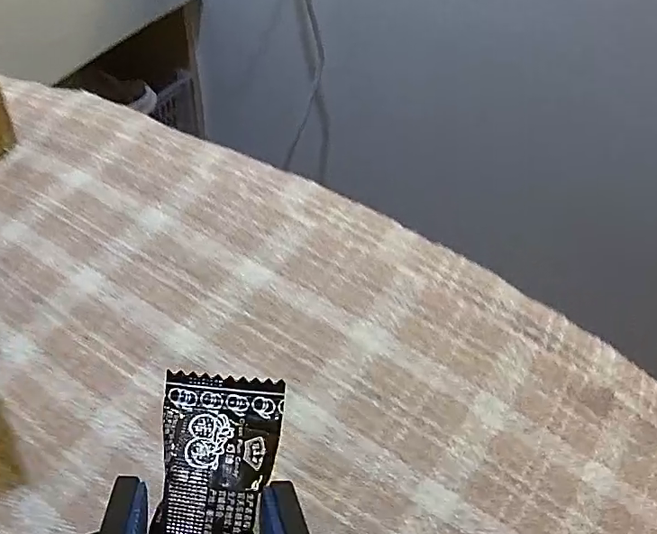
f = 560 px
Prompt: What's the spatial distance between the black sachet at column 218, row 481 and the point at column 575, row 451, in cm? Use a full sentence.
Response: From the black sachet at column 218, row 481 to the point at column 575, row 451 it is 12.8 cm.

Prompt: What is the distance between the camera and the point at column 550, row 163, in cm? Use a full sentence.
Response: The point at column 550, row 163 sits 58.5 cm from the camera.

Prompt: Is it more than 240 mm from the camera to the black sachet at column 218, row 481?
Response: No

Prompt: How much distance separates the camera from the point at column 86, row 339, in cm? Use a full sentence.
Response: The distance from the camera to the point at column 86, row 339 is 18.1 cm.

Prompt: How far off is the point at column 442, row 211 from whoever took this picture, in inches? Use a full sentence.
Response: The distance between the lens and the point at column 442, row 211 is 28.2 in.

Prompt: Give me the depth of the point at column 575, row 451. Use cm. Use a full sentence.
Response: Measured from the camera, the point at column 575, row 451 is 17.3 cm away.

